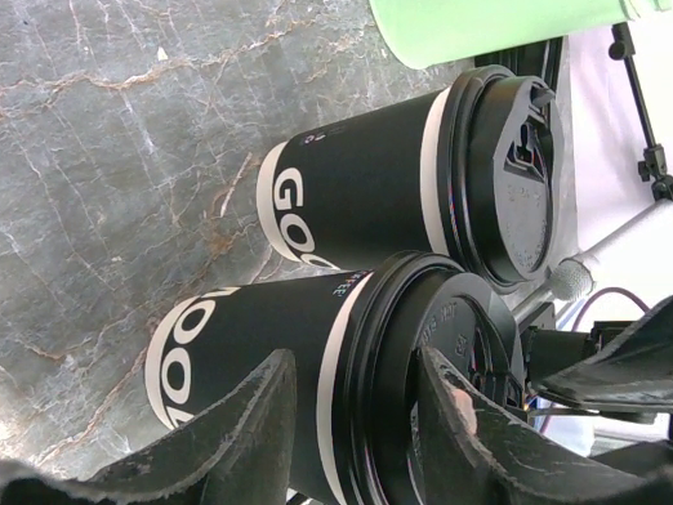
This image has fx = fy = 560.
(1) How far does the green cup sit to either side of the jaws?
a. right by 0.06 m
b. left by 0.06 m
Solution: a
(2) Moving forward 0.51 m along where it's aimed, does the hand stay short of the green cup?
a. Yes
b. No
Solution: b
